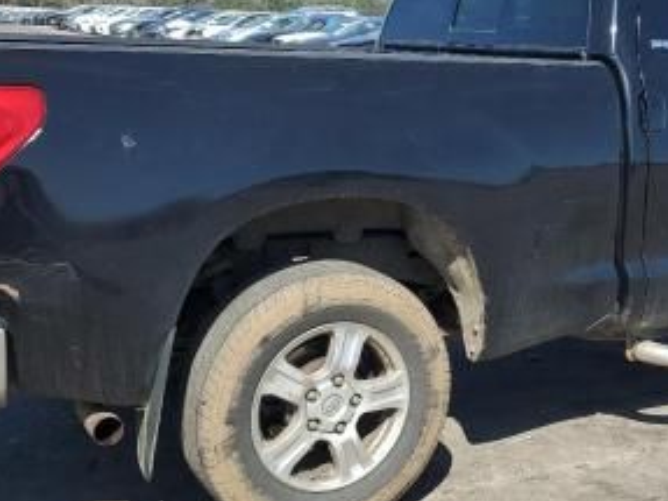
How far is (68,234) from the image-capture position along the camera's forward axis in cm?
334

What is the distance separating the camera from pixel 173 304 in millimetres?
3494

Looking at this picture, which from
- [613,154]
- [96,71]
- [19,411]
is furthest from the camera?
[19,411]

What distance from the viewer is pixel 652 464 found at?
173 inches

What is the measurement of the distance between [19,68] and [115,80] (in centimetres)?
24

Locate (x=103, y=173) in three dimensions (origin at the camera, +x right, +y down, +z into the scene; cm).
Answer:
(-61, -21, 334)

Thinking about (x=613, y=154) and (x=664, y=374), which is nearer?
(x=613, y=154)

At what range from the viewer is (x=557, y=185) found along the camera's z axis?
3.96 meters

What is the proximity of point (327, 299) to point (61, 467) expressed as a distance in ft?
4.54

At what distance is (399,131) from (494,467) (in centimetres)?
141

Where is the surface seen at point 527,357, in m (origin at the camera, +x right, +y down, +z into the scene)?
(0.94, 0.52, 5.84)

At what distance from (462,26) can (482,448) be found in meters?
1.77

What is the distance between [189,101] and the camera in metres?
3.42

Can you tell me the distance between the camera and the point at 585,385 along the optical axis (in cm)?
539

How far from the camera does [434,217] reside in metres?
3.81

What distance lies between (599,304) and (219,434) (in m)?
1.41

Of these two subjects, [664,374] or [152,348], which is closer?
[152,348]

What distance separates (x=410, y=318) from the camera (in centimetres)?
382

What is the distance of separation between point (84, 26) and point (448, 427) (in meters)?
70.3

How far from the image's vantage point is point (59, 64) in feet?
10.8

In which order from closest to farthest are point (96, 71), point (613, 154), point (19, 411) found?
1. point (96, 71)
2. point (613, 154)
3. point (19, 411)

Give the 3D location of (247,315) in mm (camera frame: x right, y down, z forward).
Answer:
(-247, 189, 3610)

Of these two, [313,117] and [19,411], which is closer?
[313,117]
